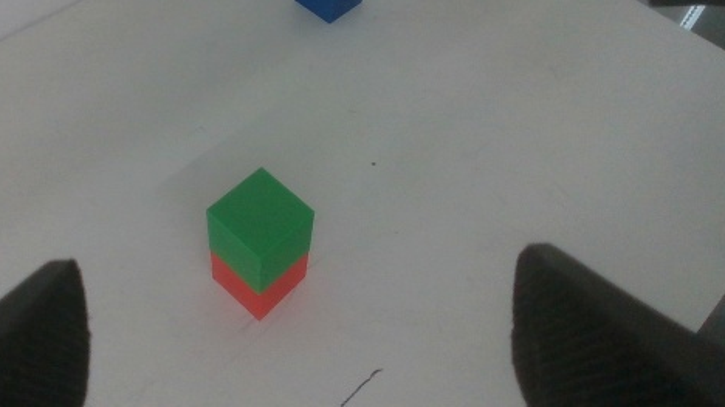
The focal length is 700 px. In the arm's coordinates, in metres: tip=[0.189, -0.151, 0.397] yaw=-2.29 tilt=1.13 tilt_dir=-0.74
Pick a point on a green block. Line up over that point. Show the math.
Green block: at (259, 220)
Where the gripper would land: below the picture
Error right in the picture: about -0.017 m
Error up in the picture: about 0.198 m
Picture right, in the arm's axes = (cos(yaw), sin(yaw)) = (cos(-2.29), sin(-2.29)) = (-0.659, -0.752)
Picture up, in the arm's axes = (-sin(yaw), cos(yaw)) = (0.752, -0.659)
Move = error right * picture right + error up * picture up = -0.017 * (-0.659, -0.752) + 0.198 * (0.752, -0.659) = (0.160, -0.118) m
New position = tip + move = (0.189, -0.151) + (0.160, -0.118) = (0.349, -0.269) m
Length of the move = sqrt(0.160^2 + (-0.118)^2) = 0.199 m
Lined up to begin with (within 0.02 m)? 0.199 >= 0.02, so no
